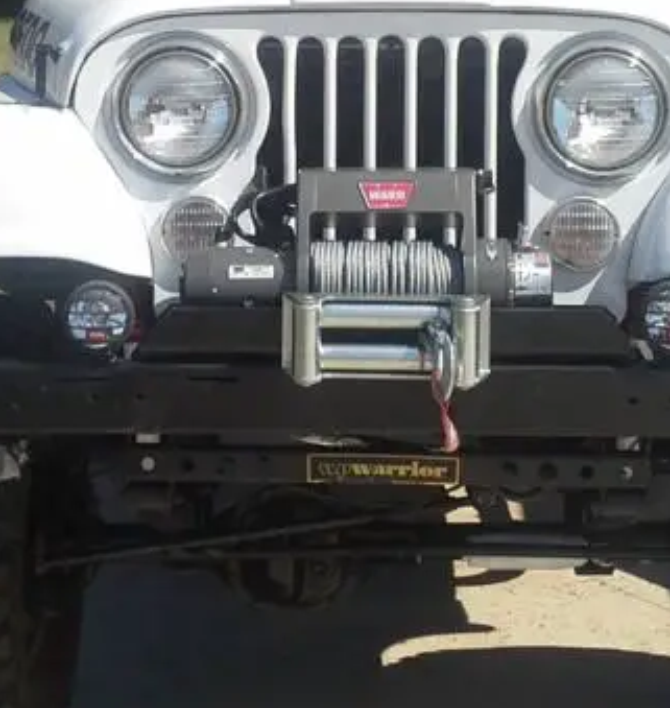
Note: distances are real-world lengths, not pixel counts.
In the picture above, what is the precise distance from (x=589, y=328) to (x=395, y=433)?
0.34 m

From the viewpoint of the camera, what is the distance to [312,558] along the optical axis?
3.93 meters

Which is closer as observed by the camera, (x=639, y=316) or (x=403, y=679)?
(x=639, y=316)

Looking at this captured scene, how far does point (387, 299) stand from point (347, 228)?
260mm

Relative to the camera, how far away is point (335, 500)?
3.93 metres

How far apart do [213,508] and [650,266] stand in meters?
1.02

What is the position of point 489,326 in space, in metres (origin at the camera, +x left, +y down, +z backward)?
(-0.24, -0.04, -3.37)

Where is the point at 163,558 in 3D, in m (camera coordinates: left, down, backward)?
(0.30, 0.36, -3.90)

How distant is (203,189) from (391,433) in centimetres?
62

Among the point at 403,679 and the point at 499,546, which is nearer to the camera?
the point at 499,546

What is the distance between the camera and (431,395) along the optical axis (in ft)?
10.9

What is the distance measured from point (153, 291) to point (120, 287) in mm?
137

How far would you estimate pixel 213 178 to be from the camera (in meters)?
3.72

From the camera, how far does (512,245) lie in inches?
142

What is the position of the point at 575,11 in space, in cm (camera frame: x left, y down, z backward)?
(-40, -57, -365)

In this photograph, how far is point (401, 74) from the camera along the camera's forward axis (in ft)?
12.2

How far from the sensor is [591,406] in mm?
3344

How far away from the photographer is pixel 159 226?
3732 millimetres

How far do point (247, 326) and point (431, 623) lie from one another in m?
1.79

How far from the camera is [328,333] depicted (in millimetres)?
3396

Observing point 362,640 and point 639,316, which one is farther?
point 362,640
